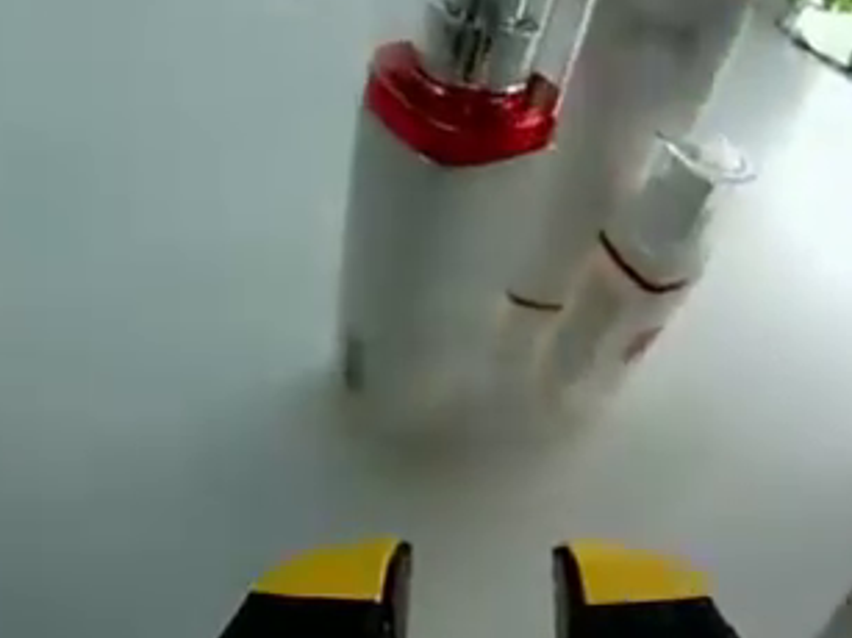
The width of the smaller white bottle is 3.1 cm.
Measured from the camera, the smaller white bottle is 16.3 cm away.
